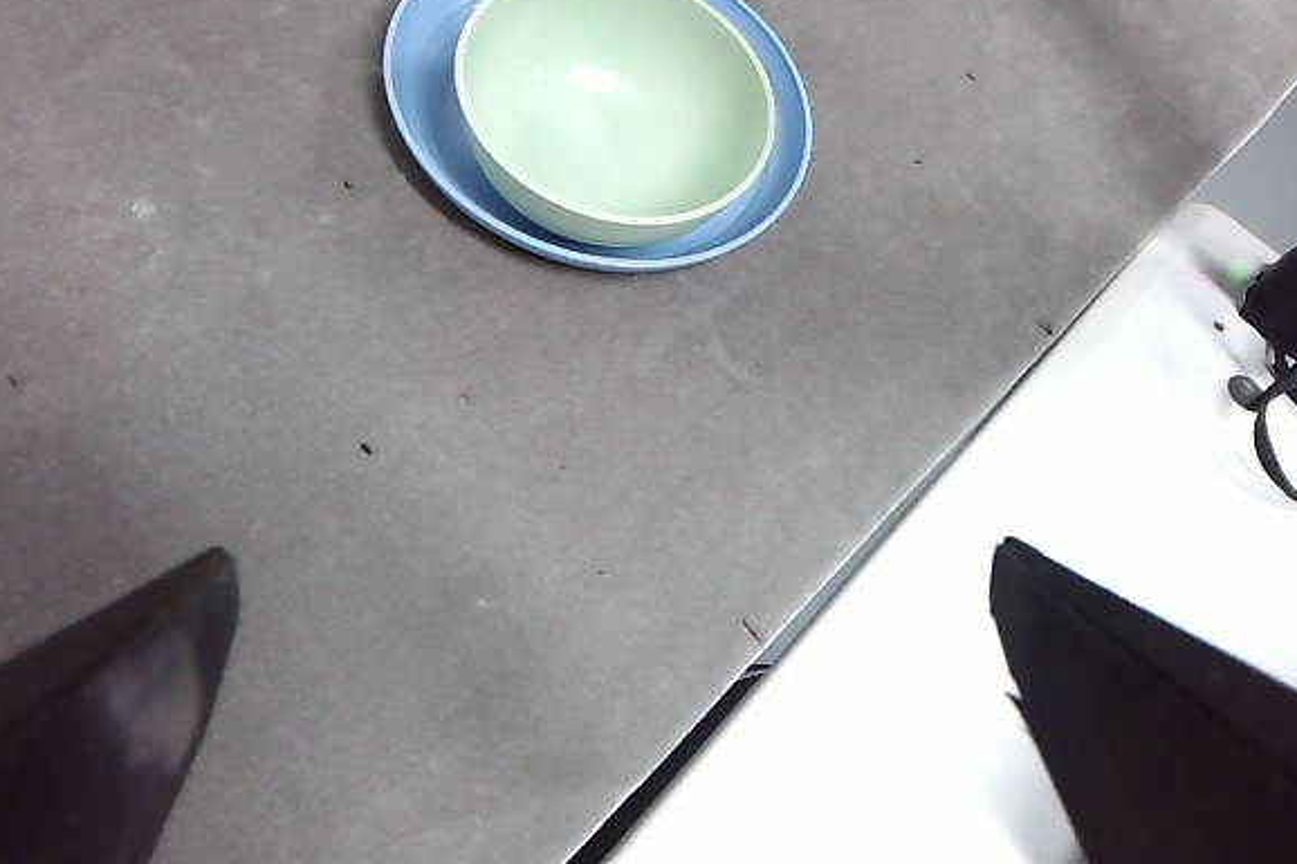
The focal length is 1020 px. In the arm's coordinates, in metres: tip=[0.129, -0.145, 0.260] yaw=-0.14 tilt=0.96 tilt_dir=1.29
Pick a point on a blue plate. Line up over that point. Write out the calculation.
Blue plate: pixel (438, 1)
Spot straight below the gripper: (475, 847)
Error right in the image ~ -0.045 m
Error up in the image ~ 0.349 m
Image right, in the arm's axes = (cos(yaw), sin(yaw)) = (cos(-0.14), sin(-0.14)) = (0.990, -0.140)
Image up, in the arm's axes = (-sin(yaw), cos(yaw)) = (0.140, 0.990)
Move = error right * image right + error up * image up = -0.045 * (0.990, -0.140) + 0.349 * (0.140, 0.990) = (0.004, 0.352) m
Target = tip + move = (0.129, -0.145) + (0.004, 0.352) = (0.133, 0.207) m
Distance to move = sqrt(0.004**2 + 0.352**2) = 0.352 m
Already lined up (within 0.02 m)? 0.352 >= 0.02, so no
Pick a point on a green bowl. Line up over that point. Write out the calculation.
Green bowl: pixel (618, 106)
Spot straight below the gripper: (475, 847)
Error right in the image ~ 0.044 m
Error up in the image ~ 0.318 m
Image right, in the arm's axes = (cos(yaw), sin(yaw)) = (cos(-0.14), sin(-0.14)) = (0.990, -0.140)
Image up, in the arm's axes = (-sin(yaw), cos(yaw)) = (0.140, 0.990)
Move = error right * image right + error up * image up = 0.044 * (0.990, -0.140) + 0.318 * (0.140, 0.990) = (0.088, 0.309) m
Target = tip + move = (0.129, -0.145) + (0.088, 0.309) = (0.217, 0.164) m
Distance to move = sqrt(0.088**2 + 0.309**2) = 0.321 m
Already lined up (within 0.02 m)? 0.321 >= 0.02, so no
